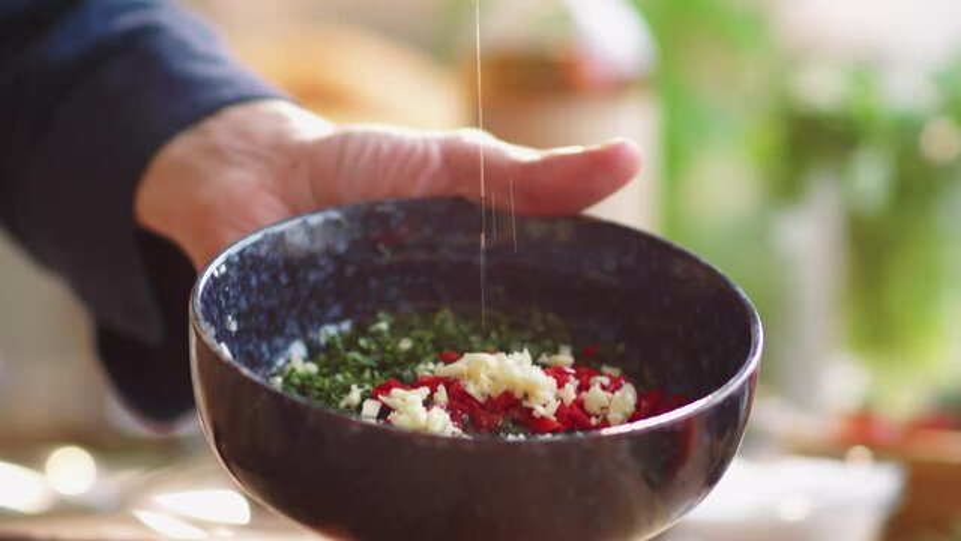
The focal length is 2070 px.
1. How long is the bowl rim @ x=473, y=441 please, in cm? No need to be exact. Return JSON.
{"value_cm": 14}
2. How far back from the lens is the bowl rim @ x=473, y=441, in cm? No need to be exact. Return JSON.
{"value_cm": 49}
